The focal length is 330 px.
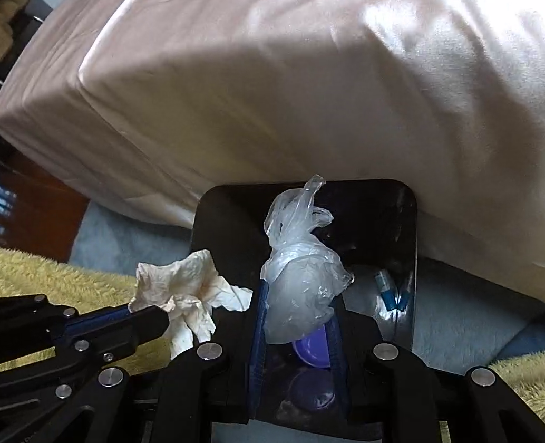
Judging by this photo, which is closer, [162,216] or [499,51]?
[499,51]

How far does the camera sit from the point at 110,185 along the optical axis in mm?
376

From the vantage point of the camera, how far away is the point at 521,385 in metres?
0.174

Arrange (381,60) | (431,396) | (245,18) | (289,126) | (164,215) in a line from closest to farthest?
(431,396), (381,60), (245,18), (289,126), (164,215)

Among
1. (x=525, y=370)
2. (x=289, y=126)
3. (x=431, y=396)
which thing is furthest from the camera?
(x=525, y=370)

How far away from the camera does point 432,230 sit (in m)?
0.244

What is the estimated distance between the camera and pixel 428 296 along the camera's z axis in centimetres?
39.1

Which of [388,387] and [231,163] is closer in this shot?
[388,387]

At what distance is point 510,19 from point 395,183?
158mm

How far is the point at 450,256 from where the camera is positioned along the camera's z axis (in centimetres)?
27.7

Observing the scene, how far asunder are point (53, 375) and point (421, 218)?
25.3 cm

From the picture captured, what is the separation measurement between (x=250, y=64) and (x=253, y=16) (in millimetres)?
23

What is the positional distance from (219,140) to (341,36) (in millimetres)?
121

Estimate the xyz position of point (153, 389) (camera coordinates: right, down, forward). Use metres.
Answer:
(-0.031, 0.043, 0.071)

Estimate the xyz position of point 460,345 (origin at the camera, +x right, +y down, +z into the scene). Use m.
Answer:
(0.246, 0.167, 0.356)

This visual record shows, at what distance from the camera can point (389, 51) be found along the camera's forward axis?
0.314 ft

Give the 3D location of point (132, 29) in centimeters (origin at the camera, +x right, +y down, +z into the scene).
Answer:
(-9.5, -12.6, 17.4)

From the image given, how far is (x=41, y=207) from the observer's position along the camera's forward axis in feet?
2.992

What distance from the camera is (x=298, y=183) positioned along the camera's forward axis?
25.8 cm

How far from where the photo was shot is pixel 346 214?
0.792 ft

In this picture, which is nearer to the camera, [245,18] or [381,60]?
[381,60]

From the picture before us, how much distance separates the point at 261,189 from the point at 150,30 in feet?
0.521

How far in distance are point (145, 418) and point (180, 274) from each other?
0.110 metres
